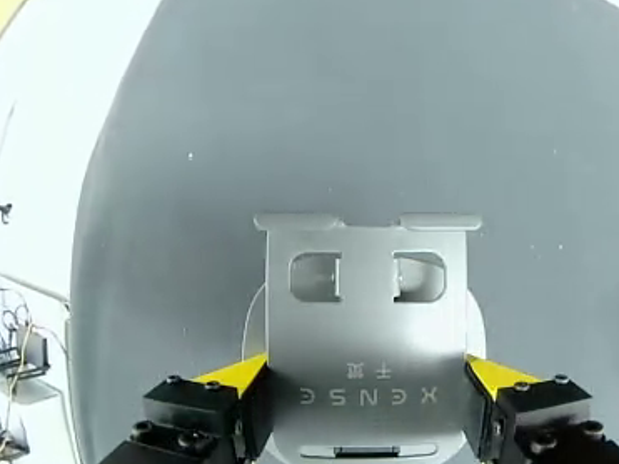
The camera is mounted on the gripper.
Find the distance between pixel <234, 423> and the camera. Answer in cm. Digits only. 7.6
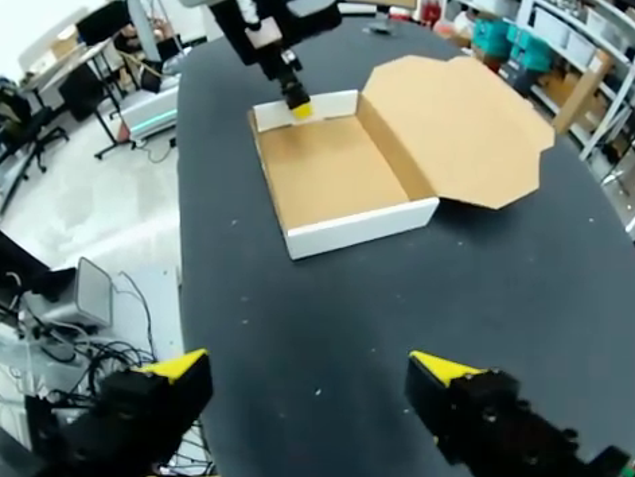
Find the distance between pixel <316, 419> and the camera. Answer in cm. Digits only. 18.7
